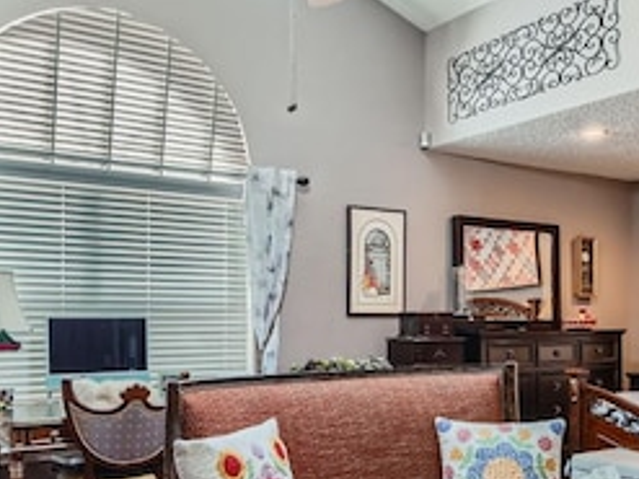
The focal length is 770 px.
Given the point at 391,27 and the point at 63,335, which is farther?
the point at 391,27

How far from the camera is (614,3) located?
427 centimetres

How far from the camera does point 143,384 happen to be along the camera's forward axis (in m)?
3.90

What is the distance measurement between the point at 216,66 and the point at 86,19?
785 mm

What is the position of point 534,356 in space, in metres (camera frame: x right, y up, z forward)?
(1.51, -0.83, 5.35)

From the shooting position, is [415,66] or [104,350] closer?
[104,350]

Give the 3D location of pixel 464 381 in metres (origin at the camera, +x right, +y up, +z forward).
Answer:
(0.52, -0.51, 2.70)

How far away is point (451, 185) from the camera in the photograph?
18.8ft

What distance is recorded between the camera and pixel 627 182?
22.4 ft

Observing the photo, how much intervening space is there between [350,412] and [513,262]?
12.6 feet

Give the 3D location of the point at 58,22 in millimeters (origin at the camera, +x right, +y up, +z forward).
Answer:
(-1415, 1163, 4332)

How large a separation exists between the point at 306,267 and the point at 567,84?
1.92m

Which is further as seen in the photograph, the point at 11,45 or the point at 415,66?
the point at 415,66

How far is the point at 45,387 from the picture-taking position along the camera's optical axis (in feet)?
13.7

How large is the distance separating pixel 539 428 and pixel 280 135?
9.70 ft

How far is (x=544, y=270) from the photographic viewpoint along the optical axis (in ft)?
20.4

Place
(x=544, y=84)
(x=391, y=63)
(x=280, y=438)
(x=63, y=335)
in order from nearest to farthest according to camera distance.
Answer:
(x=280, y=438)
(x=63, y=335)
(x=544, y=84)
(x=391, y=63)

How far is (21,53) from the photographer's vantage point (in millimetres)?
4220

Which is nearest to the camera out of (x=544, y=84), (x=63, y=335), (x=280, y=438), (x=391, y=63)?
(x=280, y=438)

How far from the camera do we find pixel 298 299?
4.97 meters

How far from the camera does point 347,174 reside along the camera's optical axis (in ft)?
17.2

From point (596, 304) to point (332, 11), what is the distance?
132 inches

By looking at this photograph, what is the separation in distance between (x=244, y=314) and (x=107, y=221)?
1014 mm
